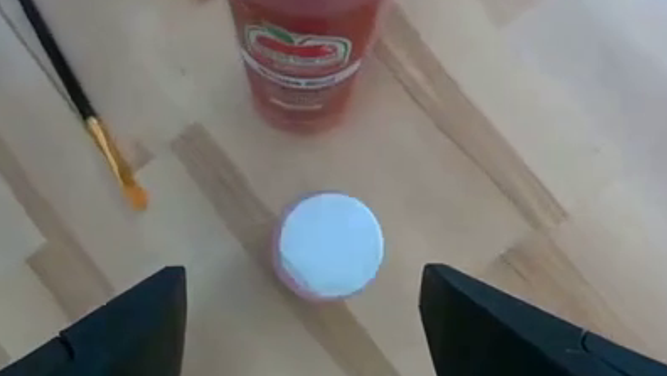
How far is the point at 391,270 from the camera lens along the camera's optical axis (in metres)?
0.242

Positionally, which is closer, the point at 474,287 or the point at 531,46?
the point at 474,287

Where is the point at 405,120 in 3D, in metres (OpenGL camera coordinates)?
(0.031, 0.030, -0.251)

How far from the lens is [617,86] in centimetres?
26.0

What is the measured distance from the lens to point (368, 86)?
0.252 meters

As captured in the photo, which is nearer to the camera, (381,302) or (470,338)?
(470,338)

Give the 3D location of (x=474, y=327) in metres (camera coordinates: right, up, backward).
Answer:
(0.022, -0.022, -0.089)

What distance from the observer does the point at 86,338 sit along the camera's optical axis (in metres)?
0.070

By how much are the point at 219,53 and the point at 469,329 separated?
0.638ft

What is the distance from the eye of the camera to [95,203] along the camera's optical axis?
236mm

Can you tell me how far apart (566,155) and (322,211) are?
6.07 inches

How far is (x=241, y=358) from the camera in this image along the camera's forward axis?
0.761ft

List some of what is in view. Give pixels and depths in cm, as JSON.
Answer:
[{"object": "larger pink bottle", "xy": [309, 2], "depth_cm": 12.3}, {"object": "small pink bottle", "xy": [330, 245], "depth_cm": 14.1}]

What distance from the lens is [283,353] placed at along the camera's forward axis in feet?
0.767

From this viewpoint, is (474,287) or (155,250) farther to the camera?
(155,250)

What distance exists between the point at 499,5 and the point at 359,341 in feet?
0.535

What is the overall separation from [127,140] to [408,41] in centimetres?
13.6

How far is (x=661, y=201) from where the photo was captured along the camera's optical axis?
25.5cm
